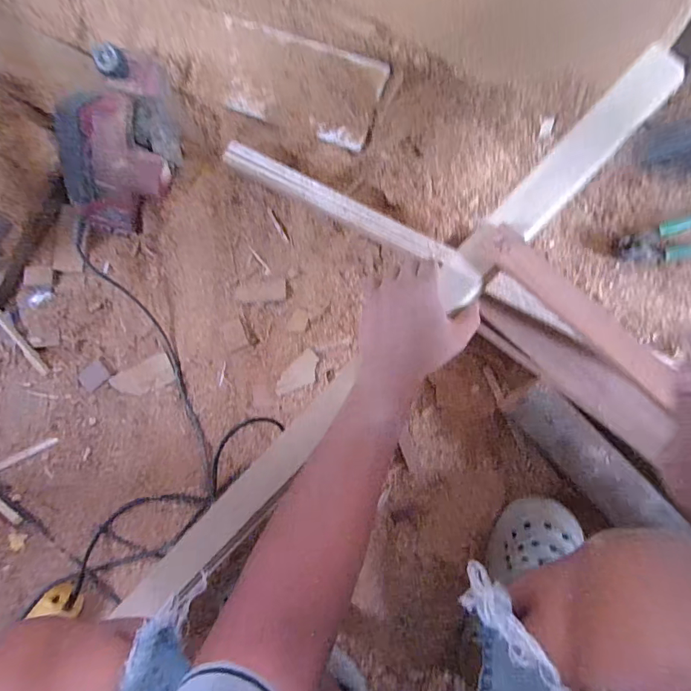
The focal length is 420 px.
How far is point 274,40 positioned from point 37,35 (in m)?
0.411

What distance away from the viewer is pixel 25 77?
70.9 cm

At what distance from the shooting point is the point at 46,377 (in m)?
0.722

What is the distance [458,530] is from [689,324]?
433 mm

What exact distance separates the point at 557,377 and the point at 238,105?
62.7cm

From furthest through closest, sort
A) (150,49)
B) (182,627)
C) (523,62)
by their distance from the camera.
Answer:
1. (150,49)
2. (523,62)
3. (182,627)

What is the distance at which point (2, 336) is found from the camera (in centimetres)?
71.2

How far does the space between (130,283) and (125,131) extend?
22.6cm

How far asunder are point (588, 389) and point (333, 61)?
59.7 cm

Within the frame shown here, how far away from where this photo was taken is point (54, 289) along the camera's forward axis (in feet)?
2.311

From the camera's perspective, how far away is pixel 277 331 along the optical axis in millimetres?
648

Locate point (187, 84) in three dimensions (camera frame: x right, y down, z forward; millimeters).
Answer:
(-250, -414, 664)

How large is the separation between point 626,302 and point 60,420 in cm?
91.3

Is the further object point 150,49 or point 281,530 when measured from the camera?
point 150,49

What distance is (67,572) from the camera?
0.712 metres

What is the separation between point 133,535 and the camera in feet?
2.266

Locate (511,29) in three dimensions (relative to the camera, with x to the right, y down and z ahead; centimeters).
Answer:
(23.3, -44.2, 58.6)

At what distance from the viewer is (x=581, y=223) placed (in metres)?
0.602

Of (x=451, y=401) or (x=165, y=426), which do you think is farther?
(x=165, y=426)

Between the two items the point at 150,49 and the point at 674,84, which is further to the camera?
the point at 150,49

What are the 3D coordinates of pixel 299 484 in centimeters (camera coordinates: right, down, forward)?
(-3.9, 11.9, 36.2)

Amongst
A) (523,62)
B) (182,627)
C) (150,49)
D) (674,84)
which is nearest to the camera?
(182,627)

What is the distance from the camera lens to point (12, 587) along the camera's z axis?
2.349 feet
